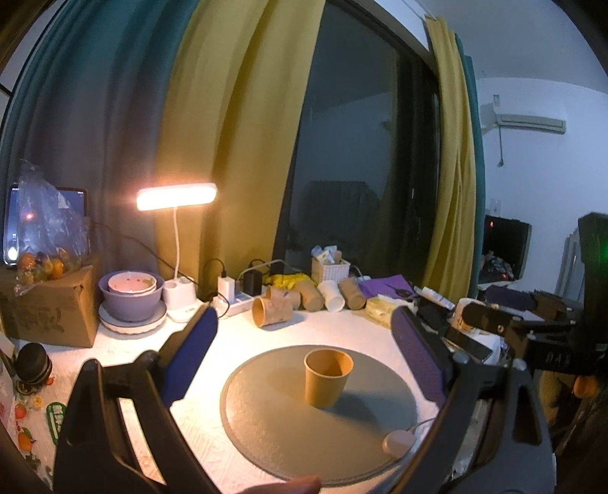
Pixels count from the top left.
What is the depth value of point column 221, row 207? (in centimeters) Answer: 56.5 cm
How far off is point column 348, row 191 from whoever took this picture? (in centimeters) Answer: 97.8 cm
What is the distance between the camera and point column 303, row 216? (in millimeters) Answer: 814 mm
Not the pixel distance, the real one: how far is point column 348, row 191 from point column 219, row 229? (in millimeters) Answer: 607 mm
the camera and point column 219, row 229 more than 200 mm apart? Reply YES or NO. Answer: YES
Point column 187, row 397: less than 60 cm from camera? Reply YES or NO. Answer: YES
